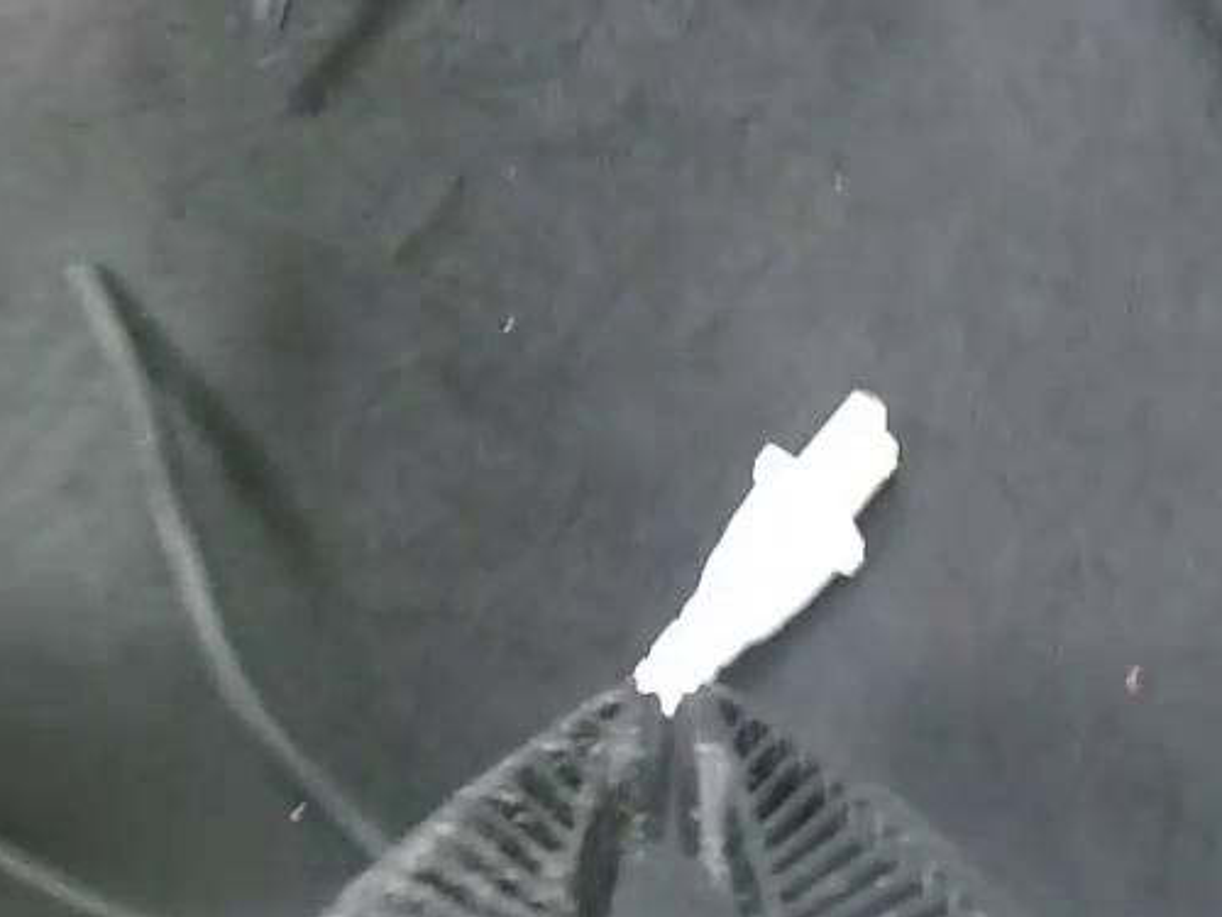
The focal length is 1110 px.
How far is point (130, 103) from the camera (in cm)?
17.0
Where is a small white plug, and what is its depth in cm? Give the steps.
Location: (785, 551)
Edge pixels: (726, 529), (826, 586)
Apparent size = sqrt((826 - 726)**2 + (586 - 529)**2) = 115 px
True size ~ 1.8 cm
Distance from the camera = focal length * true size / apparent size = 1110 * 1.8 / 115 = 17.4 cm
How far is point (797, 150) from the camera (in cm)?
17.1
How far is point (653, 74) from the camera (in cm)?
17.1
